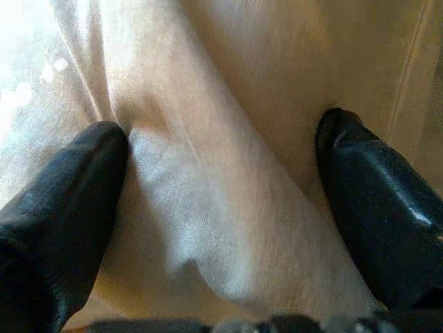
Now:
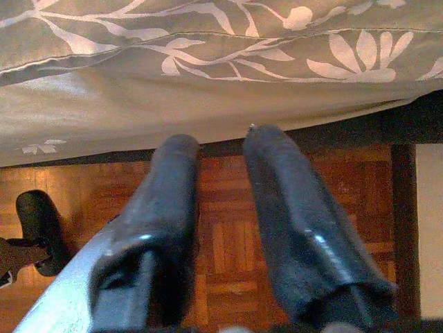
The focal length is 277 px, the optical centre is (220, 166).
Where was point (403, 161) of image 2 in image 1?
out of view
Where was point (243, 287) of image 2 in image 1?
out of view
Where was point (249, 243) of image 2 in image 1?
out of view
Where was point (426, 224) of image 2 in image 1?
out of view
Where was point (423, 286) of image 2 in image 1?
out of view
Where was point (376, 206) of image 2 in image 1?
out of view
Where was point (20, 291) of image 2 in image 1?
out of view
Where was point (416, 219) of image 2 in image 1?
out of view
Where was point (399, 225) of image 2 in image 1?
out of view
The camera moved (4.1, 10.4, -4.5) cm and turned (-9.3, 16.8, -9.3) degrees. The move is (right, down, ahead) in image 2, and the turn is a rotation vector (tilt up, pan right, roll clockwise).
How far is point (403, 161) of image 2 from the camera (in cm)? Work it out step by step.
Same point in image 1: out of view, so can't triangulate
Depth by eye ≈ 71.5 cm
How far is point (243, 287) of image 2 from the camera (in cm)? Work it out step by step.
Same point in image 1: out of view, so can't triangulate
Depth by eye ≈ 76.3 cm
